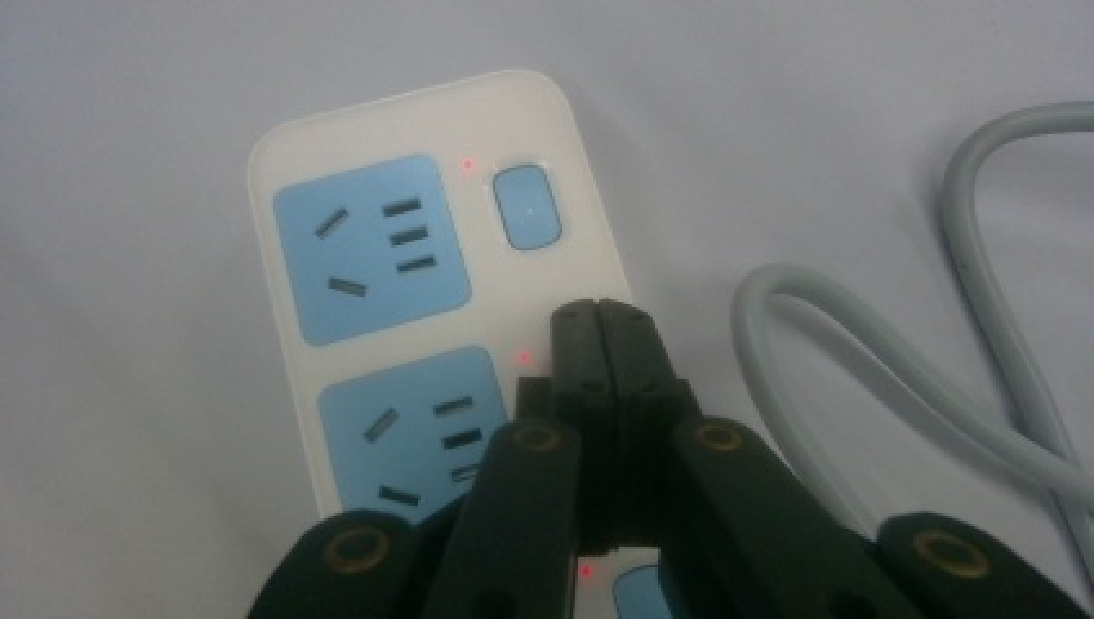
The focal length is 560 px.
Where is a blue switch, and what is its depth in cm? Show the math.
Location: (527, 210)
Opposite edges: (513, 166), (540, 247)
Apparent span = √((540 − 513)² + (247 − 166)²) = 85 px
Physical span ≈ 1.8 cm
Depth = focal length × physical span / apparent span = 560 × 1.8 / 85 = 11.9 cm
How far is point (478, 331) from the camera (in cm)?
11.2
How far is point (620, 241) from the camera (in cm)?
14.6
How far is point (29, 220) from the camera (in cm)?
13.9
